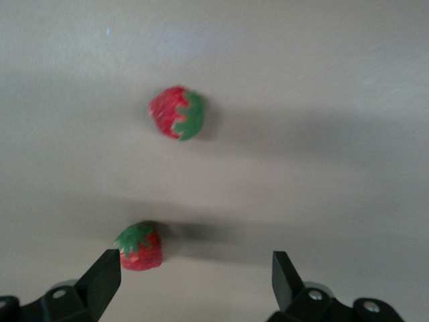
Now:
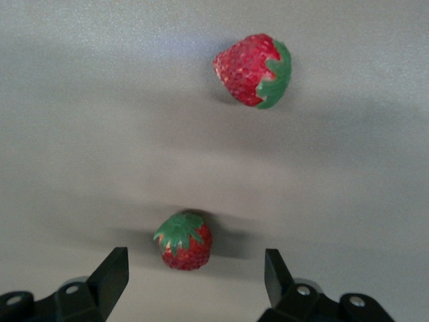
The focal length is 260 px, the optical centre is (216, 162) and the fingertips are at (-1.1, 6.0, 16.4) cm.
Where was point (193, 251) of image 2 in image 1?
[142, 255]
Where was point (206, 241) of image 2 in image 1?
[154, 246]
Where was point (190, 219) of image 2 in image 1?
[140, 228]
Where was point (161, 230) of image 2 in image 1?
[118, 238]
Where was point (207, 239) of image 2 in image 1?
[155, 244]
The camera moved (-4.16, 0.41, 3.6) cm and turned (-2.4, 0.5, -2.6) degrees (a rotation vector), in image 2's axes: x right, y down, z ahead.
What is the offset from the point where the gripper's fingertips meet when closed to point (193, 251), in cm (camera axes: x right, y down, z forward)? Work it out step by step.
Match in image 1: (142, 255)
Lens distortion: small
Without the rotation = (142, 255) rotated by (2.4, -0.5, 2.6) degrees = (137, 240)
Parallax in x = 137 − 193 = -56 px
Pixels from centre = 137 − 216 = -79 px
Depth = (focal length × move right − pixels from centre × move ahead) / parallax = (260 × (-4.16) − (-79) × 3.6) / (-56) = (-1081.6 − (-284.4)) / (-56) = -797.2 / (-56) = 14.2 cm
Right of the camera = (x − centre x) × depth / focal length = (193 − 216) × 14.2 / 260 = -1.3 cm
Down from the camera = (y − centre y) × depth / focal length = (251 − 162) × 14.2 / 260 = 4.9 cm
Offset = (right, down, depth) − fingertips = (-1.3, 4.9, 14.2) − (-1.1, 6.0, 16.4) = (-0.2, -1.1, -2.2) cm
Between the fingers? maybe
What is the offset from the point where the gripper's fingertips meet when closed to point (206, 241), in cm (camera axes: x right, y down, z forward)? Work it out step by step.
Match in image 1: (154, 246)
Lens distortion: small
Without the rotation = (154, 246) rotated by (2.4, -0.5, 2.6) degrees = (149, 231)
Parallax in x = 149 − 206 = -57 px
Pixels from centre = 149 − 216 = -67 px
Depth = (focal length × move right − pixels from centre × move ahead) / parallax = (260 × (-4.16) − (-67) × 3.6) / (-57) = (-1081.6 − (-241.2)) / (-57) = -840.4 / (-57) = 14.7 cm
Right of the camera = (x − centre x) × depth / focal length = (206 − 216) × 14.7 / 260 = -0.6 cm
Down from the camera = (y − centre y) × depth / focal length = (241 − 162) × 14.7 / 260 = 4.5 cm
Offset = (right, down, depth) − fingertips = (-0.6, 4.5, 14.7) − (-1.1, 6.0, 16.4) = (0.5, -1.5, -1.7) cm
Between the fingers? maybe
